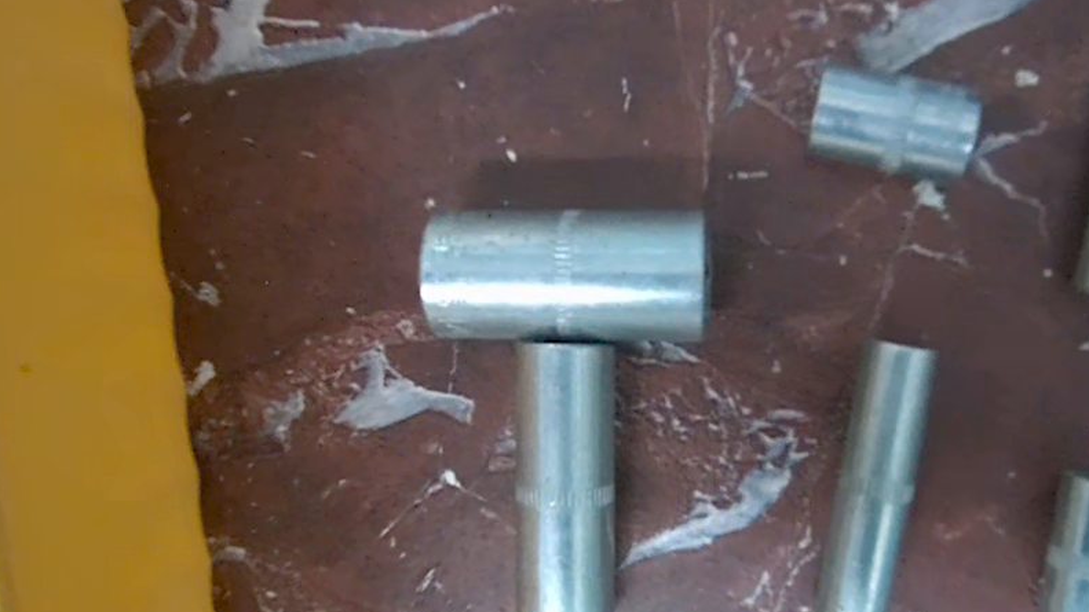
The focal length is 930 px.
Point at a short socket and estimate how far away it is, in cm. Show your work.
Pixel: (894, 123)
Endpoints: (815, 107), (975, 142)
Apparent size = √((975 - 815)² + (142 - 107)²) = 164 px
Real size ≈ 2.4 cm
Depth = focal length · real size / apparent size = 930 · 2.4 / 164 = 13.6 cm
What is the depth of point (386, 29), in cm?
16.7
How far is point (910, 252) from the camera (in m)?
0.155
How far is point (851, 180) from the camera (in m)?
0.156
